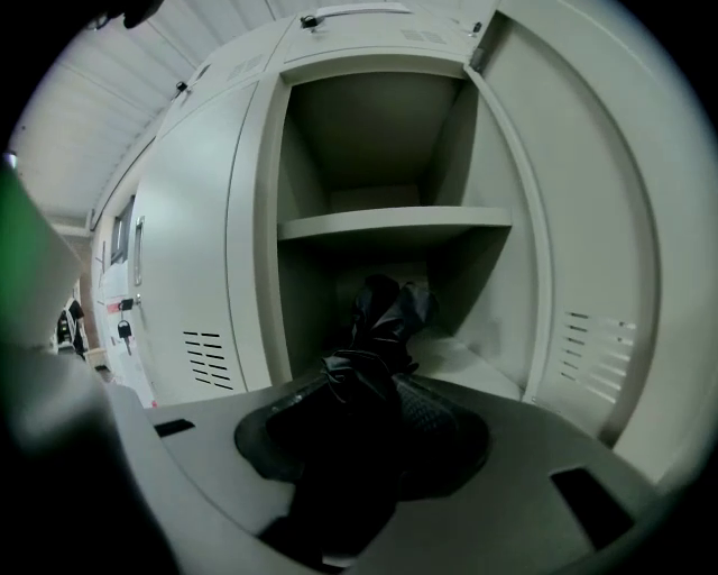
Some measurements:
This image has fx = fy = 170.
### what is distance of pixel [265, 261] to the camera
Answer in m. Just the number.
0.164

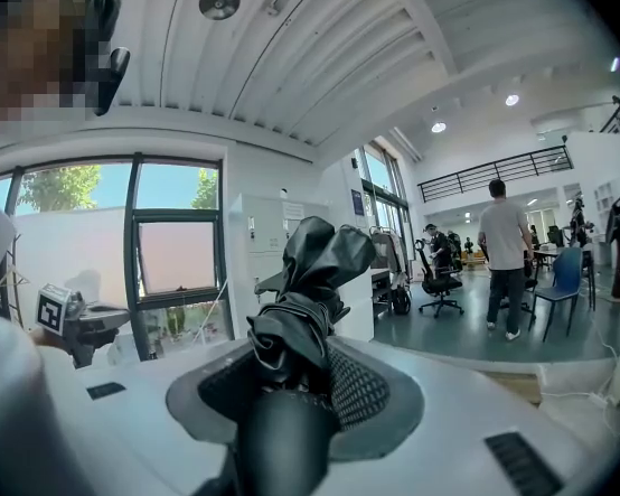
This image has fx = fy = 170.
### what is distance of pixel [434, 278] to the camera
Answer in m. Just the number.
2.577

